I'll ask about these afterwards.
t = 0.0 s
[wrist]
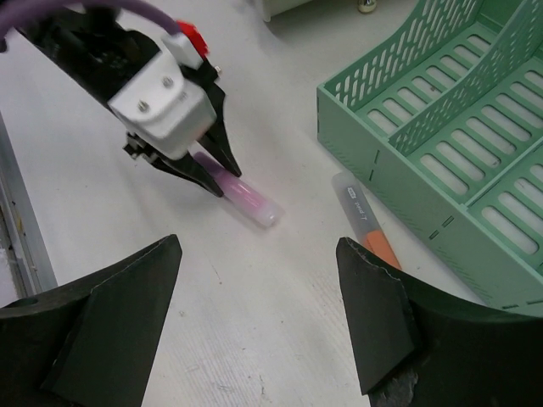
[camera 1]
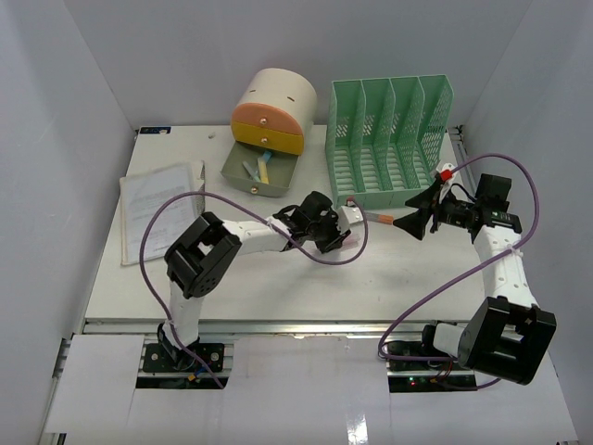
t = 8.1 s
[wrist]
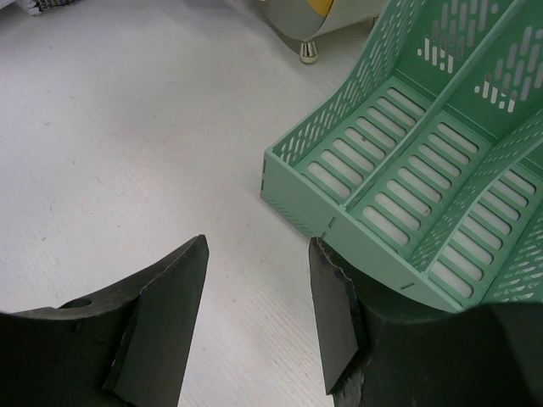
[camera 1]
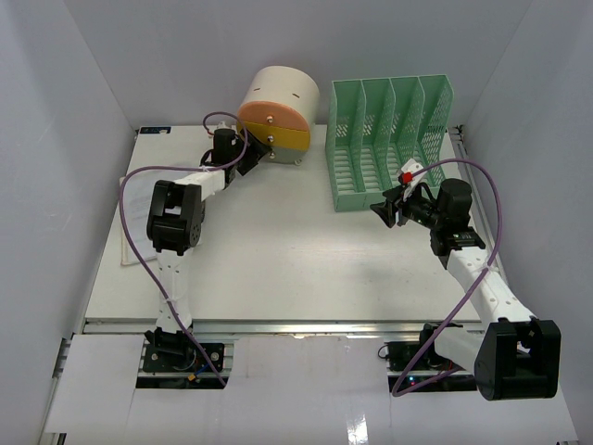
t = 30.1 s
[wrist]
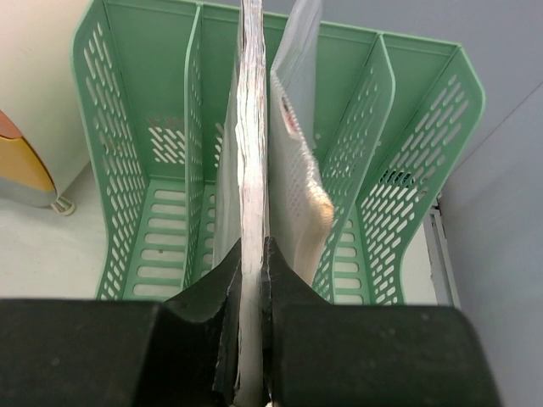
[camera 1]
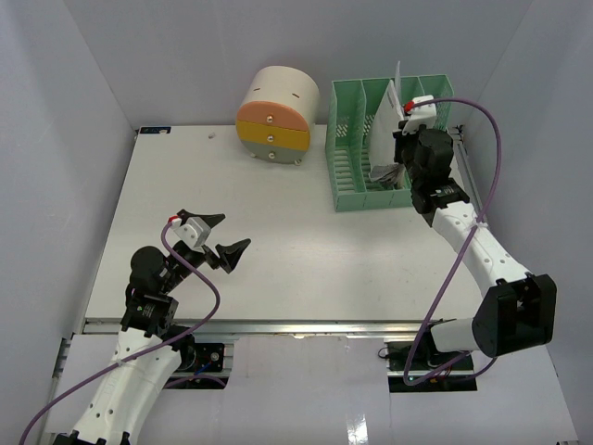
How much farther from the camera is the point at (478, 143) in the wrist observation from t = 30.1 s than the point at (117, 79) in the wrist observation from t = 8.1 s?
114 mm.

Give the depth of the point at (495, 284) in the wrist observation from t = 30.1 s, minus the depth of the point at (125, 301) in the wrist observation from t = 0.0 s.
358 mm.

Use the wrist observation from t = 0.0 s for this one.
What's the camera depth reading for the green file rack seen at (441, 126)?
Roughly 353 mm.

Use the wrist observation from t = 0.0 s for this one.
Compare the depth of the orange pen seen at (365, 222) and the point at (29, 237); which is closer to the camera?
The orange pen seen at (365, 222).

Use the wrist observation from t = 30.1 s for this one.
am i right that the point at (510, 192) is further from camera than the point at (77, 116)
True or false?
True.

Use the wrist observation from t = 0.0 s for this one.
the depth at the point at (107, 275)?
Roughly 96 mm.

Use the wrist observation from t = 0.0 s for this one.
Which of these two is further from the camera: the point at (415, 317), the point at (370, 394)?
The point at (370, 394).

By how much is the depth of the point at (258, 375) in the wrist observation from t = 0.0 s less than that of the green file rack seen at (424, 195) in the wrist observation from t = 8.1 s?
75 mm.

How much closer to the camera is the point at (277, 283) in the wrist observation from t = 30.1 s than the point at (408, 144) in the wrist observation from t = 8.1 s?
297 mm.

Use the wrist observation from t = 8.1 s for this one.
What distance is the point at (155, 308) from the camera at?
Roughly 86 mm.

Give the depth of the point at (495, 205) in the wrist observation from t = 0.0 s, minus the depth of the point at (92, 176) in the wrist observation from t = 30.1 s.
-160 mm.

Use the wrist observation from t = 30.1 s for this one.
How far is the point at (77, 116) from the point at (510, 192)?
Roughly 555 mm.

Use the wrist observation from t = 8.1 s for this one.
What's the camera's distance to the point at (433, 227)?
Roughly 350 mm.

